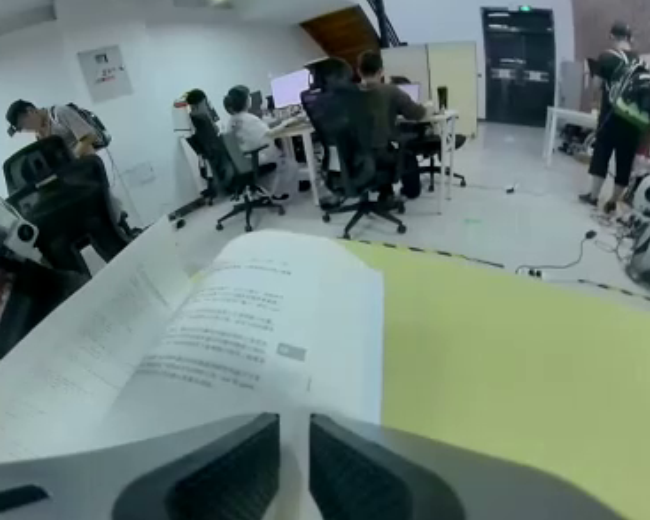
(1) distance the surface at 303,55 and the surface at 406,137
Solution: The distance is about 4.56 metres.
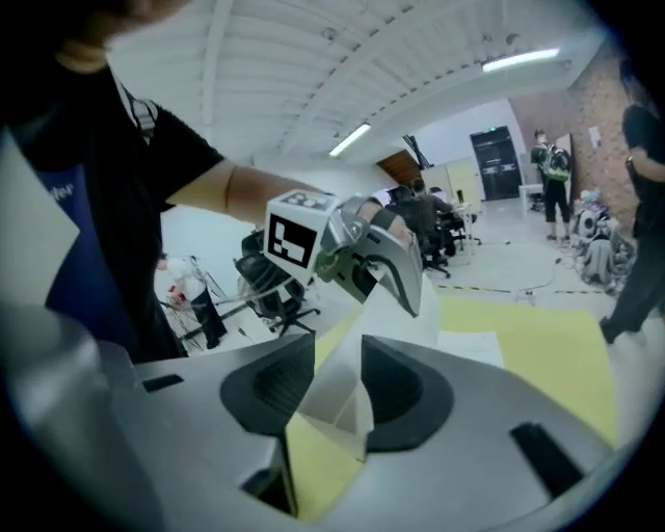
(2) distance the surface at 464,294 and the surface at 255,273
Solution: The distance is about 1.99 metres.
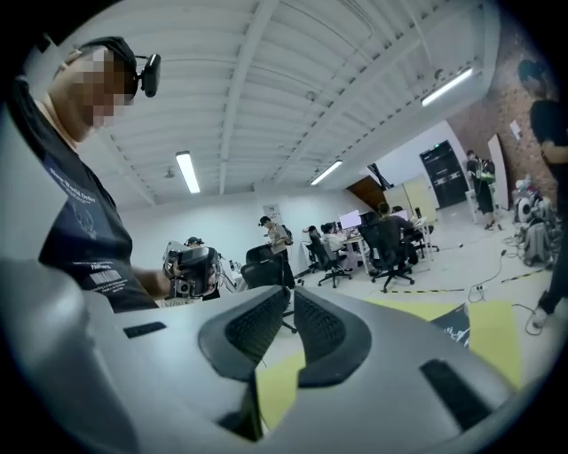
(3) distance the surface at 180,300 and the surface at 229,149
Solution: The distance is about 2.59 metres.
